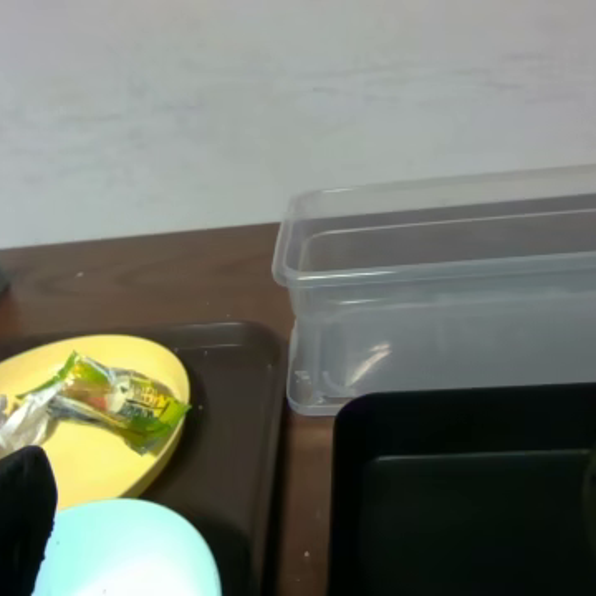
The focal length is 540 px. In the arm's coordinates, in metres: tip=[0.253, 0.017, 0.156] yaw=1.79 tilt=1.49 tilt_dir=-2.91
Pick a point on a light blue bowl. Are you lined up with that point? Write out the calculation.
Light blue bowl: at (126, 548)
Going straight down, the gripper lands: below the image
Offset right in the image ≈ -0.104 m
Offset up in the image ≈ 0.092 m
Image right, in the arm's axes = (cos(yaw), sin(yaw)) = (cos(1.79), sin(1.79)) = (-0.217, 0.976)
Image up, in the arm's axes = (-sin(yaw), cos(yaw)) = (-0.976, -0.217)
Move = offset right × image right + offset up × image up = -0.104 × (-0.217, 0.976) + 0.092 × (-0.976, -0.217) = (-0.067, -0.121) m
New position = tip + move = (0.253, 0.017) + (-0.067, -0.121) = (0.186, -0.104) m
Distance to move = √((-0.067)² + (-0.121)²) = 0.138 m
Lined up (within 0.02 m)? 0.138 ≥ 0.02, so no
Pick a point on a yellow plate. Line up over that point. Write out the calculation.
Yellow plate: at (101, 471)
Going straight down, the gripper lands: below the image
Offset right in the image ≈ -0.146 m
Offset up in the image ≈ 0.160 m
Image right, in the arm's axes = (cos(yaw), sin(yaw)) = (cos(1.79), sin(1.79)) = (-0.217, 0.976)
Image up, in the arm's axes = (-sin(yaw), cos(yaw)) = (-0.976, -0.217)
Move = offset right × image right + offset up × image up = -0.146 × (-0.217, 0.976) + 0.160 × (-0.976, -0.217) = (-0.124, -0.177) m
New position = tip + move = (0.253, 0.017) + (-0.124, -0.177) = (0.129, -0.160) m
Distance to move = √((-0.124)² + (-0.177)²) = 0.216 m
Lined up before the move (within 0.02 m)? 0.216 ≥ 0.02, so no
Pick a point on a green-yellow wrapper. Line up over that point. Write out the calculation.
Green-yellow wrapper: at (111, 398)
Going straight down, the gripper lands: below the image
Offset right in the image ≈ -0.153 m
Offset up in the image ≈ 0.213 m
Image right, in the arm's axes = (cos(yaw), sin(yaw)) = (cos(1.79), sin(1.79)) = (-0.217, 0.976)
Image up, in the arm's axes = (-sin(yaw), cos(yaw)) = (-0.976, -0.217)
Move = offset right × image right + offset up × image up = -0.153 × (-0.217, 0.976) + 0.213 × (-0.976, -0.217) = (-0.175, -0.196) m
New position = tip + move = (0.253, 0.017) + (-0.175, -0.196) = (0.078, -0.179) m
Distance to move = √((-0.175)² + (-0.196)²) = 0.263 m
Lined up before the move (within 0.02 m)? 0.263 ≥ 0.02, so no
